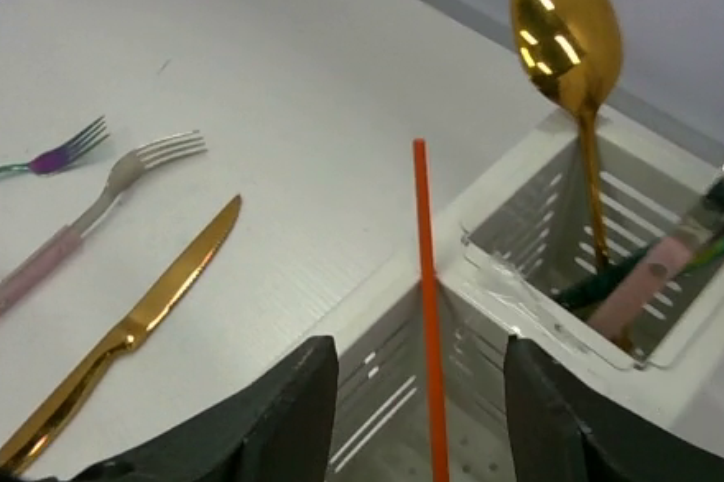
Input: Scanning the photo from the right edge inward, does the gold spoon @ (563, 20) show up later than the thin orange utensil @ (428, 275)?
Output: no
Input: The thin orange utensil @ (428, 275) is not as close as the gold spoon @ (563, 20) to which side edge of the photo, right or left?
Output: right
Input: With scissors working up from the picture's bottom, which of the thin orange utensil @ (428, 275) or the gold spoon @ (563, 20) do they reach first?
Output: the thin orange utensil
